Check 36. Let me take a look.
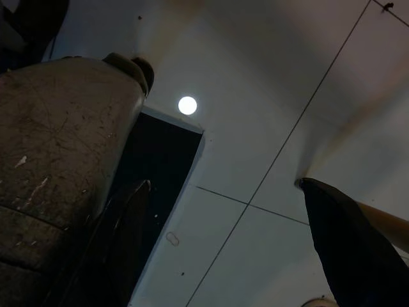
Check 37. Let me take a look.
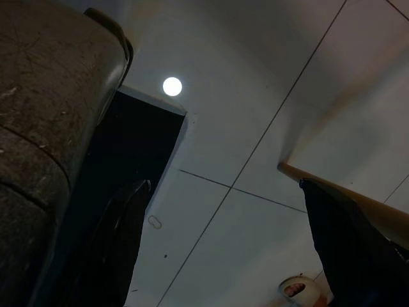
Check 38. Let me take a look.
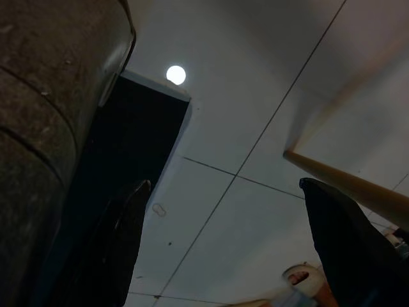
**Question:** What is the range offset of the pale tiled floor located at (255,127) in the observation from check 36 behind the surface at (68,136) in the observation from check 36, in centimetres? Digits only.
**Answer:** 49.1

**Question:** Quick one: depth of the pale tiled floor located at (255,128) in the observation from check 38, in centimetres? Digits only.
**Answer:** 58.8

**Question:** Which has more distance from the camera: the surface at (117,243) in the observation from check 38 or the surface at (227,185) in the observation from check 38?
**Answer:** surface at (227,185) in the observation from check 38

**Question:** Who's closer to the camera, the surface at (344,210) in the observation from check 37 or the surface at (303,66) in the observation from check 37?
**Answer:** surface at (344,210) in the observation from check 37

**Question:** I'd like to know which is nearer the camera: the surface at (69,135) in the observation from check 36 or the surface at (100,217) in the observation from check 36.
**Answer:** surface at (100,217) in the observation from check 36

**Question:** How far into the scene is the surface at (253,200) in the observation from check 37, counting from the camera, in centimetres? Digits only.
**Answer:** 67.6

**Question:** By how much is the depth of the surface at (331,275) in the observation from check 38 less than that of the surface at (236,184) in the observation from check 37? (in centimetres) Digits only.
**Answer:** 56.8

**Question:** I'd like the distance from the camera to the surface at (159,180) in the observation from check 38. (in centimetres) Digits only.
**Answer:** 60.2

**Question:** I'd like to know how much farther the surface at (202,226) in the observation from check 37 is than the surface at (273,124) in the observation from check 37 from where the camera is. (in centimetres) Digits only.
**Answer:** 9.2

